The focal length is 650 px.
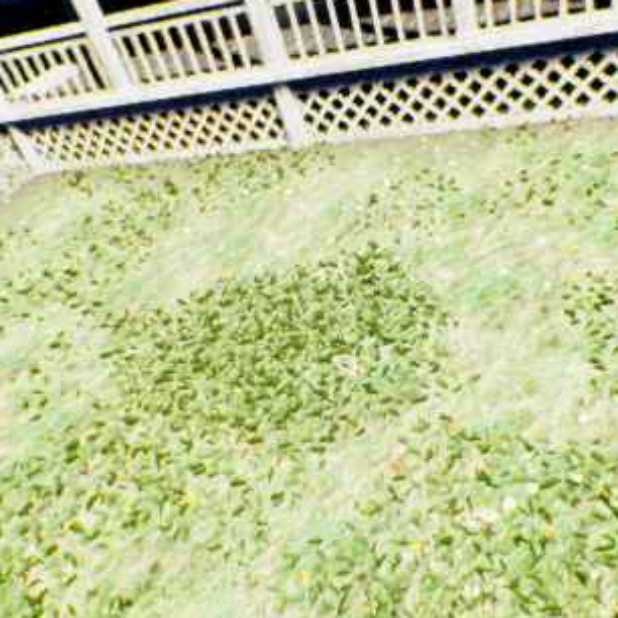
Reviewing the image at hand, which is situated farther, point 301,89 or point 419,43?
point 301,89

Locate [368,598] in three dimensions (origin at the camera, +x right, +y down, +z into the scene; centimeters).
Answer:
(34, 161, 357)

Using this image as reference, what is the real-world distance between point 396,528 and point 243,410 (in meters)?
1.66

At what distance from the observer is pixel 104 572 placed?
4.28 meters

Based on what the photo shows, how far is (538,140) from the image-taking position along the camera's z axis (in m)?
7.26

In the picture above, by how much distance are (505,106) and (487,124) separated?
0.59 metres

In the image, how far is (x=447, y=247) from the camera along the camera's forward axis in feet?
20.0

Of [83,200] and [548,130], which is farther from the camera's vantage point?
[83,200]

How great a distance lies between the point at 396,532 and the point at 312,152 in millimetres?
6039

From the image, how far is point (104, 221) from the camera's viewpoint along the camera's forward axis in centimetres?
881

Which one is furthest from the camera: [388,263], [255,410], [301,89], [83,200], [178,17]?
[178,17]

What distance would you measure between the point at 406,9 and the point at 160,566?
8365mm

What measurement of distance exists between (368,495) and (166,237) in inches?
191

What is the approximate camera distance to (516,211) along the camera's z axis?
246 inches

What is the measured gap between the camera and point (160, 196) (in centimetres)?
904

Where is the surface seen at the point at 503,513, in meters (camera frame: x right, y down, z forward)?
(1.13, 1.18, 3.65)

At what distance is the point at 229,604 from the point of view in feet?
12.5

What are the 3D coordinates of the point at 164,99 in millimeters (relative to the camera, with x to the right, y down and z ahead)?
(-2032, -2990, 9422)

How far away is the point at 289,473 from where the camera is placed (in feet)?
14.5

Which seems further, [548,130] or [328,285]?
[548,130]

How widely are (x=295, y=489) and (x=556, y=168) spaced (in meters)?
4.38

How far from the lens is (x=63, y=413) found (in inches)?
224

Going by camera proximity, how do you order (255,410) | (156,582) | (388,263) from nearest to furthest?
(156,582), (255,410), (388,263)
